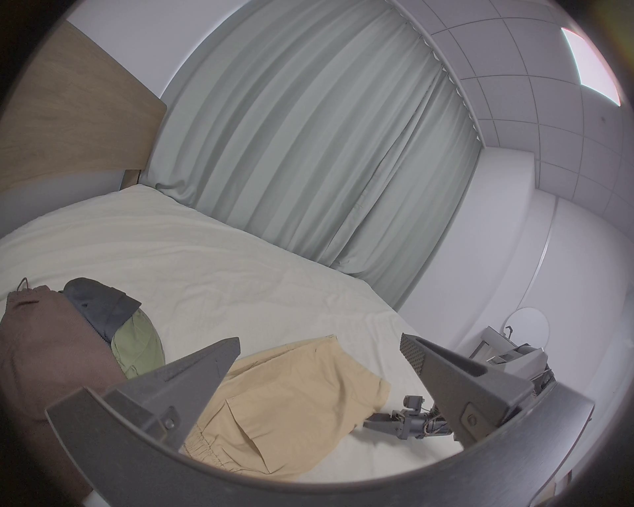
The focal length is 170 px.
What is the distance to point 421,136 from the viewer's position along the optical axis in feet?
3.971

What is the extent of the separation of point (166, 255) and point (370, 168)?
1373 millimetres

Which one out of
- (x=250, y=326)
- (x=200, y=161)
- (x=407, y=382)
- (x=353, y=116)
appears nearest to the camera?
(x=250, y=326)

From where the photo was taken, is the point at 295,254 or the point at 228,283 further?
the point at 295,254

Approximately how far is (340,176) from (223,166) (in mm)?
793

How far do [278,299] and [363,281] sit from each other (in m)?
1.229

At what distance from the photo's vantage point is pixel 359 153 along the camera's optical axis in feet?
3.754

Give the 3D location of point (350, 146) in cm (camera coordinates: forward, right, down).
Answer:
(108.2, 24.1, -76.6)

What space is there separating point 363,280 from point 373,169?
1.050 m

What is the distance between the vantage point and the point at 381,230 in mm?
1485

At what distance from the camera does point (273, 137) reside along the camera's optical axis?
879 mm

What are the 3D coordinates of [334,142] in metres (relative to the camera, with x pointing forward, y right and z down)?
(1.057, 0.123, -0.773)

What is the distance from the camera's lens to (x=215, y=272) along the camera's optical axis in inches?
19.66

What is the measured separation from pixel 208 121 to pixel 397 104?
138.8cm

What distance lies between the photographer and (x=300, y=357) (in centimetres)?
37.6

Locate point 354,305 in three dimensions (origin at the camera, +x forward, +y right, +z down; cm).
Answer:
(93.8, 21.5, 28.9)

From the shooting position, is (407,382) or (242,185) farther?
(242,185)

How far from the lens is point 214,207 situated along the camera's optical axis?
3.181ft

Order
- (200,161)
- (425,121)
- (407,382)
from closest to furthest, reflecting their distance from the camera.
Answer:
(407,382)
(200,161)
(425,121)

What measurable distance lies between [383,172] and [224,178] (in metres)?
1.136

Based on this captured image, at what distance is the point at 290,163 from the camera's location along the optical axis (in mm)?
1017

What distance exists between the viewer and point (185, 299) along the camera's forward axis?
33.3cm

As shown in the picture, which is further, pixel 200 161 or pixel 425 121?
pixel 425 121
